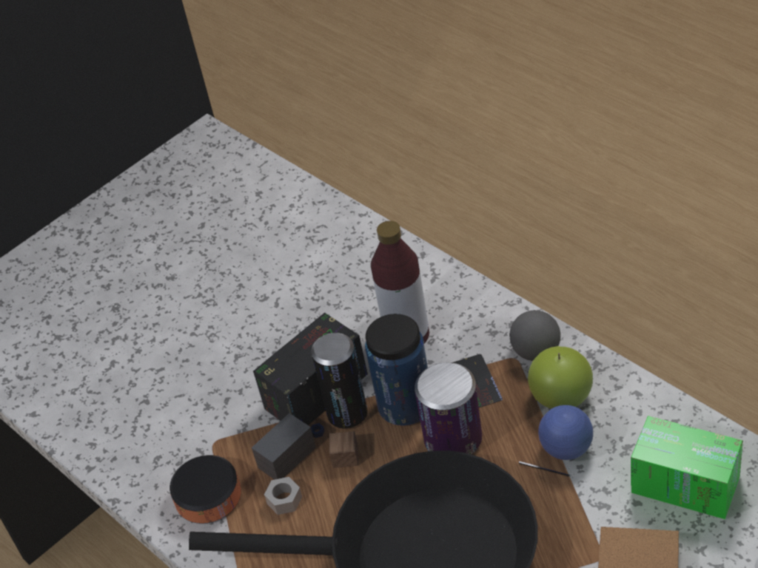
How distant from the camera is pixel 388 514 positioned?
1.72 m

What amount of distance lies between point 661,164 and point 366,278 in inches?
47.38

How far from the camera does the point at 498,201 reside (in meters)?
3.00

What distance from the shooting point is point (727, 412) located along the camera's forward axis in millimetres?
2538

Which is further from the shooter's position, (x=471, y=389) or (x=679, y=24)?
(x=679, y=24)

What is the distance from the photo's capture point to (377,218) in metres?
2.09

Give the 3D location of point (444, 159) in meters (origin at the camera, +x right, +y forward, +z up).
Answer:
(0.144, 3.115, 0.274)

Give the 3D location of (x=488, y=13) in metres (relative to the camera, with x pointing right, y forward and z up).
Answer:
(0.267, 3.468, 0.662)

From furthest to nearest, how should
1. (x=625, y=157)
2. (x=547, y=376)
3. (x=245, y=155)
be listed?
1. (x=625, y=157)
2. (x=245, y=155)
3. (x=547, y=376)

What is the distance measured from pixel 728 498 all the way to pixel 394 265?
49.6cm

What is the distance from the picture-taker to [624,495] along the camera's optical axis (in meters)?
1.70

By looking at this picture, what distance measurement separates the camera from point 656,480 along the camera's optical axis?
65.26 inches

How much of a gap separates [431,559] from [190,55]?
960 millimetres

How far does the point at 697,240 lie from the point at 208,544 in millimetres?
1512

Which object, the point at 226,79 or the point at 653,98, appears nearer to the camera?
the point at 653,98

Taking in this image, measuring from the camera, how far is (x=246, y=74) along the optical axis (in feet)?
11.24

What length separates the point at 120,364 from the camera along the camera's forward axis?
1955 millimetres

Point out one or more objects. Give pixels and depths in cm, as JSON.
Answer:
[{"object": "block", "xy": [283, 447], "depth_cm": 176.1}, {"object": "can", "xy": [448, 408], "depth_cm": 168.8}]
